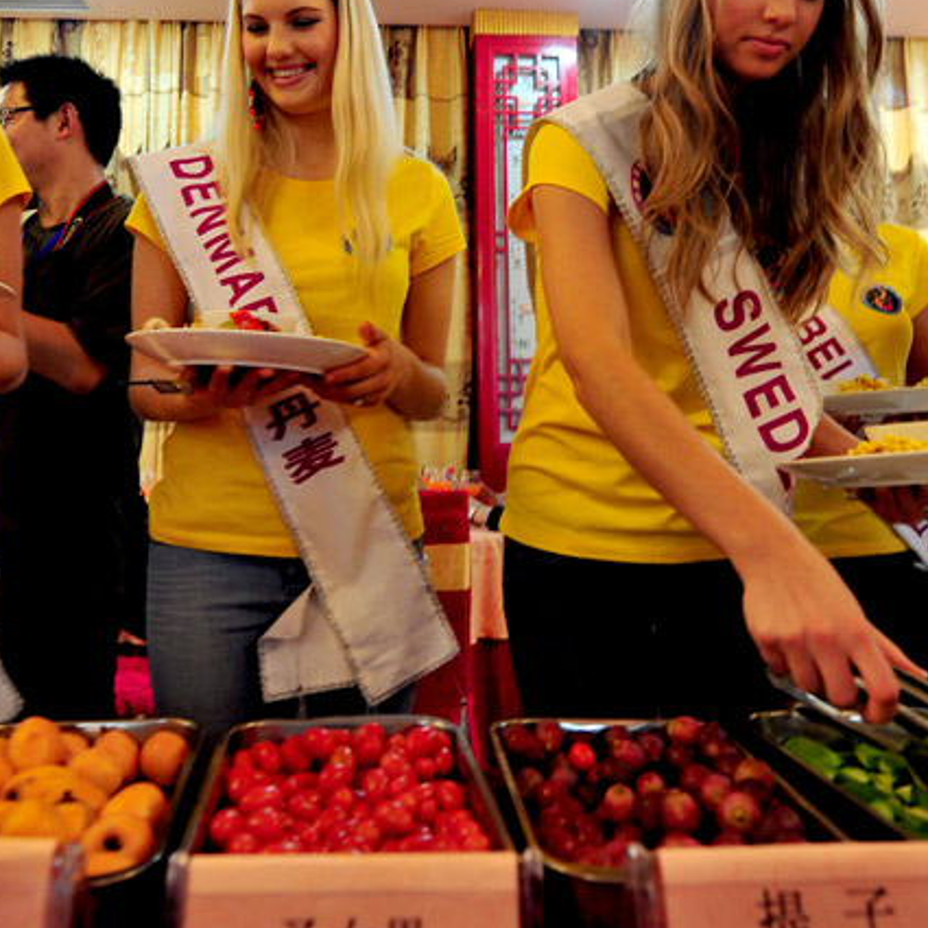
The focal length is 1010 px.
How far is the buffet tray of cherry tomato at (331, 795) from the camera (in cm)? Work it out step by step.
Opposite edges: (195, 836), (502, 832)
True size ≈ 27.0 cm
Size in the image = sqrt((502 - 195)^2 + (836 - 832)^2) = 307 px
Depth = focal length * true size / size in the image = 1010 * 27.0 / 307 = 88.8 cm
